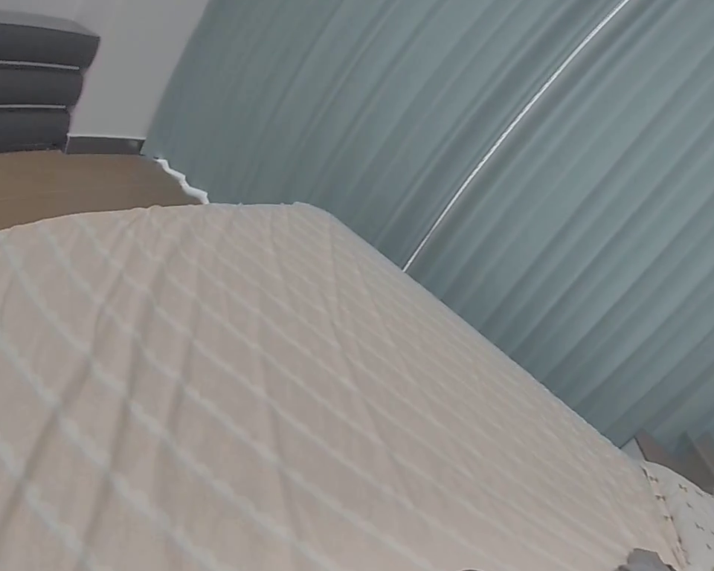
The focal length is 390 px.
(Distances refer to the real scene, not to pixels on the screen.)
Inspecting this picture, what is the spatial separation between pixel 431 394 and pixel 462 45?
142.2cm

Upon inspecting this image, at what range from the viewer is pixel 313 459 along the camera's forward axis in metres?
0.48

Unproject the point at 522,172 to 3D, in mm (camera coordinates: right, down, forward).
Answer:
(621, -473, 1459)

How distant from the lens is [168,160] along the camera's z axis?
2.18 metres

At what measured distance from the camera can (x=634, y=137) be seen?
1249 mm

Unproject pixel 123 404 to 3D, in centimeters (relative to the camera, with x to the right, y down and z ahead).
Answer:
(-27.5, 11.8, 41.9)

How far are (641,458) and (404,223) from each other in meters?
1.49

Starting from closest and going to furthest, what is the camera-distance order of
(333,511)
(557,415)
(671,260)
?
(333,511), (557,415), (671,260)

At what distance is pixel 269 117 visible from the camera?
1.88 metres

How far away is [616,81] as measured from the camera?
1247 mm

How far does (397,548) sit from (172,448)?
0.970ft

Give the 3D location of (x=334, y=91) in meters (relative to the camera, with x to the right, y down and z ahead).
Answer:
(-0.130, -0.857, 1.734)

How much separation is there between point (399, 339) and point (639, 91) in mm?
1342

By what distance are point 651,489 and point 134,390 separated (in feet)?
4.74

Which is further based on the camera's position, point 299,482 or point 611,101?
point 611,101

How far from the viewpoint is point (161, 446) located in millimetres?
398

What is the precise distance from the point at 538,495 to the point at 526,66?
1534 mm

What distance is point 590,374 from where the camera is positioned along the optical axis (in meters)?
1.44

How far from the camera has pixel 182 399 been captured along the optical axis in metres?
0.47

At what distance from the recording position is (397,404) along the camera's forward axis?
68.6 cm

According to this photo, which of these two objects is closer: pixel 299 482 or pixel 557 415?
pixel 299 482

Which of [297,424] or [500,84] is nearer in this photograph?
[297,424]

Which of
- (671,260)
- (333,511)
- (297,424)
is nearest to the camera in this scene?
(333,511)
